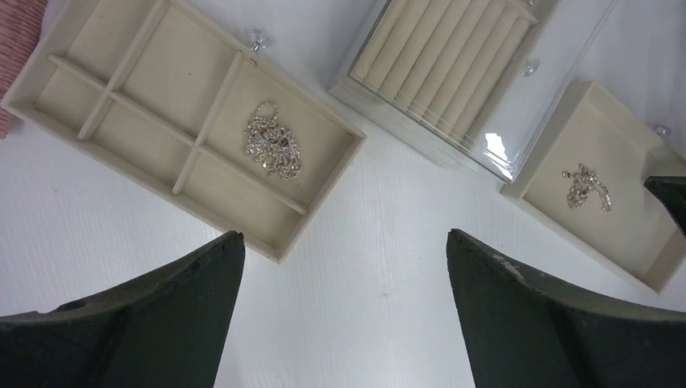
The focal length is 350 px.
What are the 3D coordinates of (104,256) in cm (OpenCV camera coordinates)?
(-20.6, 5.2, 29.3)

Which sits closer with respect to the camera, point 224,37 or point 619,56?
point 224,37

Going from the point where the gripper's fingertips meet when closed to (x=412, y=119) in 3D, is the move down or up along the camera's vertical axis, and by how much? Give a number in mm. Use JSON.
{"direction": "up", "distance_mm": 75}

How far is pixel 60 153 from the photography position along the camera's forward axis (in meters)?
0.272

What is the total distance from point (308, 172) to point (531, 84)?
23.0cm

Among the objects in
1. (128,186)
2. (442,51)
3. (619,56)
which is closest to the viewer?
(128,186)

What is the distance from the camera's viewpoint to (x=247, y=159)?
298 millimetres

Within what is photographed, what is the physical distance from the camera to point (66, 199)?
279 millimetres

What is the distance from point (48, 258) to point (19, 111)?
0.395 feet

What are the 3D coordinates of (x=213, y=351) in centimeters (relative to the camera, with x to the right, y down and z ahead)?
(-4.4, 5.1, 11.4)

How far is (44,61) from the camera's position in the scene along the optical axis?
0.243 meters

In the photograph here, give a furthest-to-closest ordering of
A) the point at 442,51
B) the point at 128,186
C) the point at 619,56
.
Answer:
the point at 619,56 → the point at 442,51 → the point at 128,186

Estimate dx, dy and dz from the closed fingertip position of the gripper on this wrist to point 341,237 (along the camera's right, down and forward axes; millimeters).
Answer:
(-5, 21, 182)

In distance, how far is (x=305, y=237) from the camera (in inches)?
12.75

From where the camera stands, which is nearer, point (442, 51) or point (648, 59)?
point (442, 51)

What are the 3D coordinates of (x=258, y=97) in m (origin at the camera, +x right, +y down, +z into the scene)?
(-0.075, -0.082, 0.291)

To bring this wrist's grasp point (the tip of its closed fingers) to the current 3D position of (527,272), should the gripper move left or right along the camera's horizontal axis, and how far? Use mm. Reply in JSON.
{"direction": "right", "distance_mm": 51}

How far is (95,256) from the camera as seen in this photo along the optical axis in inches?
11.48

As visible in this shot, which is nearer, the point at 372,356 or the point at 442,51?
the point at 442,51

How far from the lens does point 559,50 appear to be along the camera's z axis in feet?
1.100

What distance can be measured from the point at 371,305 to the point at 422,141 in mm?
169

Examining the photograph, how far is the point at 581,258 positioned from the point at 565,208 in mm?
67

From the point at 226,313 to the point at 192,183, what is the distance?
0.645 ft

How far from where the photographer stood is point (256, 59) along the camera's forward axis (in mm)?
272

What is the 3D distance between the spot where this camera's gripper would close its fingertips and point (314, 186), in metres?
0.169

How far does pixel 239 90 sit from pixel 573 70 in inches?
12.58

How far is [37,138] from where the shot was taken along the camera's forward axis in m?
0.267
